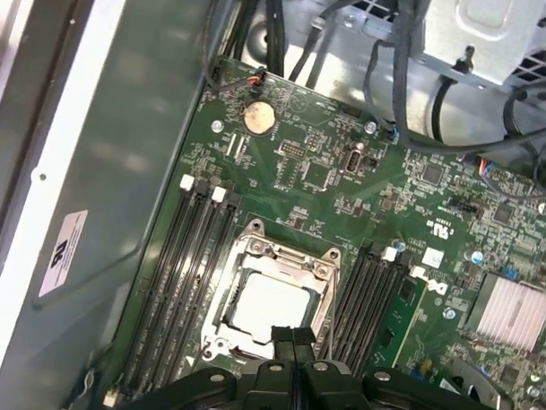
Query: For this image, is the surface at (504,243) less than 50 centimeters away from the camera?
(A) Yes
(B) No
Result: A
Query: Could you estimate how far the motherboard seen at (317,179) is from the camera?
(A) 24.0 centimeters
(B) 6.1 centimeters
(C) 12.1 centimeters
Result: A
Query: Find which of the surface at (330,373) and the surface at (503,186) lies farther from the camera.
(A) the surface at (330,373)
(B) the surface at (503,186)
Result: B
Query: Is the camera more than 16 centimeters away from the surface at (146,197)?
(A) No
(B) Yes
Result: B
Query: Straight-line distance, the surface at (96,381) to the motherboard seen at (317,179)?
(A) 20.3 centimeters
(B) 5.0 centimeters
(C) 10.0 centimeters
Result: A
Query: What's the camera depth reading for the surface at (96,381)?
(A) 199.4 centimeters
(B) 23.7 centimeters
(C) 98.0 centimeters
(D) 48.1 centimeters
Result: B
Query: distance camera the surface at (370,386)
(A) 10.2 centimeters
(B) 6.5 centimeters
Result: A
Query: How far would I have to move to get from the surface at (504,243) to the surface at (503,186) in a straight line?
(A) 2.4 centimeters
(B) 4.1 centimeters
Result: B
